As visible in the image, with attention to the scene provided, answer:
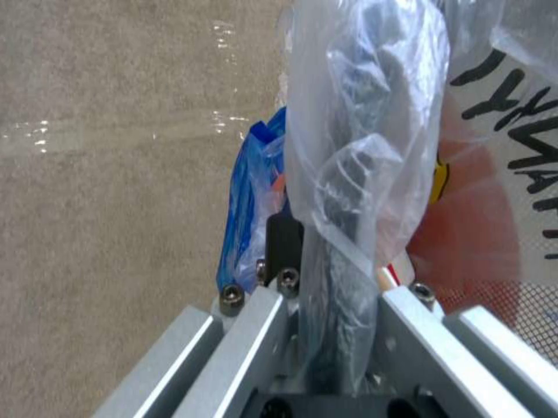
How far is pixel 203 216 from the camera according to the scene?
45.6 centimetres

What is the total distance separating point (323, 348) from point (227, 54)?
0.578 metres

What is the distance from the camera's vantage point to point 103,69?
1.561 ft

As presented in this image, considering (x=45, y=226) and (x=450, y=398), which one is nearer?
(x=450, y=398)

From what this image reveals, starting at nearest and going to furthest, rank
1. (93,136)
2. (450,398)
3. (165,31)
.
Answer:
(450,398) → (93,136) → (165,31)

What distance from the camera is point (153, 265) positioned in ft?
1.349

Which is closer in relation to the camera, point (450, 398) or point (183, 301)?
point (450, 398)

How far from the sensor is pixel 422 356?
0.069 metres

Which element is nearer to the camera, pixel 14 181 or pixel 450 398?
pixel 450 398

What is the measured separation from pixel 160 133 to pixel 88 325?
239 millimetres

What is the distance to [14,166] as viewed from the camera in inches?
15.41

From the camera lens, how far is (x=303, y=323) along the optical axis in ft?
0.290

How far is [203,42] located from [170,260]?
0.341 meters

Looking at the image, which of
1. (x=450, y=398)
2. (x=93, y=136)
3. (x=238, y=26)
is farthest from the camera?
(x=238, y=26)

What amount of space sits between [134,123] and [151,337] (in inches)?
10.16

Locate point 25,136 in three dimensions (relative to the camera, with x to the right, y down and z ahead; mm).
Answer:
(-367, -79, 407)

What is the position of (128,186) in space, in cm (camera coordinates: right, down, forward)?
(-23.0, -2.6, 43.1)

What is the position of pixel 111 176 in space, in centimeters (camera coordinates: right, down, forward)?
(-25.3, -3.6, 42.7)

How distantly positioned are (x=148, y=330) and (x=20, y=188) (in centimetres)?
22.8

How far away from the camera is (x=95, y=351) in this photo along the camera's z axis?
1.183ft

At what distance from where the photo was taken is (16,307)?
1.140 feet

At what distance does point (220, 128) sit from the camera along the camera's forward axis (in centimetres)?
51.6

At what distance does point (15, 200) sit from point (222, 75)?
1.171 feet
